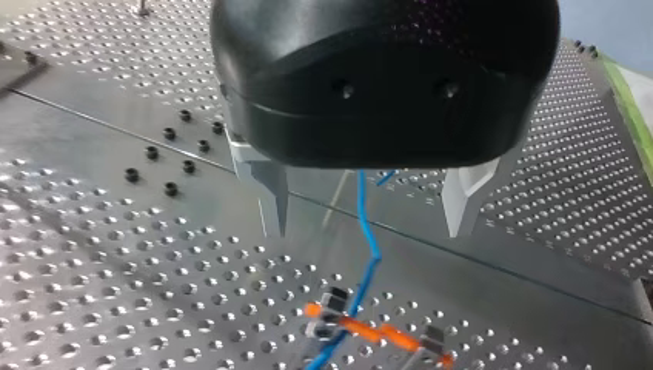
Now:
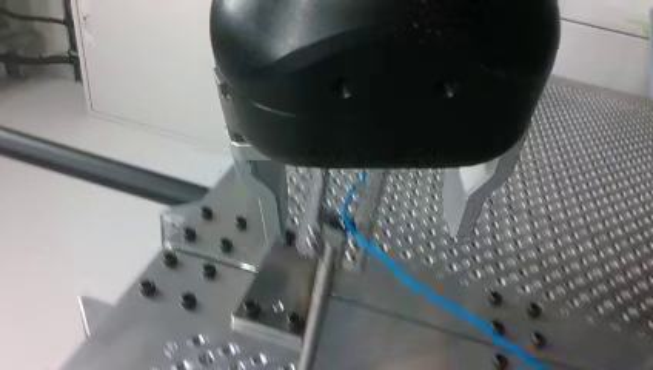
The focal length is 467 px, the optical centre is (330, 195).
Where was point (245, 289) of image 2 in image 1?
out of view
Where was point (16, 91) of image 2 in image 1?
out of view
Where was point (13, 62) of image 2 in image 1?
out of view
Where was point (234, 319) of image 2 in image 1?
out of view
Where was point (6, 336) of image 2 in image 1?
out of view
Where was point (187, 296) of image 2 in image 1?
out of view
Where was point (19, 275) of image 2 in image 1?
out of view
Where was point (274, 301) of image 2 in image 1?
out of view
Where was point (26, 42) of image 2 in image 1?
out of view
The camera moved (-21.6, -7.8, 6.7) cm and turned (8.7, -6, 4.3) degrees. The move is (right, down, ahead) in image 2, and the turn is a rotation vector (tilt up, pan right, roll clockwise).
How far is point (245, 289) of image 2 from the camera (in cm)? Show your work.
Match in image 1: out of view, so can't triangulate
Depth by eye ≈ 33.7 cm
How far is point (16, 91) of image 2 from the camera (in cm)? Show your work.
Match in image 1: out of view, so can't triangulate
Depth by eye ≈ 190.4 cm
